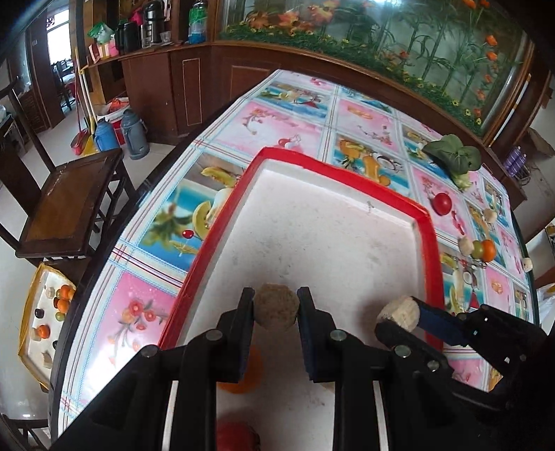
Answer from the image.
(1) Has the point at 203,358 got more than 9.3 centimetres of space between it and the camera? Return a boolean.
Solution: false
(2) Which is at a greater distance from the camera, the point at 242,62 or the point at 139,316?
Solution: the point at 242,62
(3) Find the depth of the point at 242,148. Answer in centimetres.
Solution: approx. 23.6 centimetres
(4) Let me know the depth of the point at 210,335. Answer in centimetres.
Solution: approx. 7.4 centimetres
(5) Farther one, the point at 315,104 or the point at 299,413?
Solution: the point at 315,104
